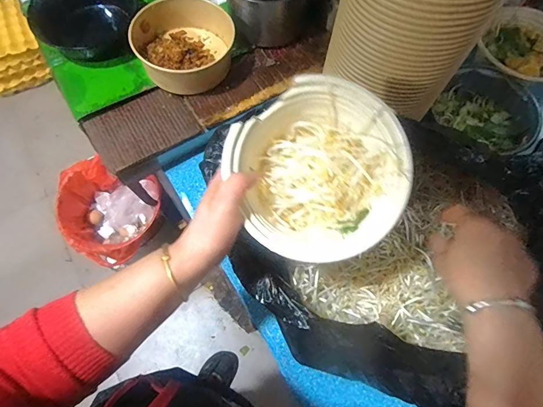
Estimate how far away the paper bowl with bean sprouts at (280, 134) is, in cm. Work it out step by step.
Edge pixels: (220, 168), (413, 168)
Actual size ≈ 19.2 cm
Size in the image = 413 - 220 = 193 px
Focal length ≈ 360 px
Distance = focal length × actual size / size in the image = 360 × 19.2 / 193 = 35.8 cm
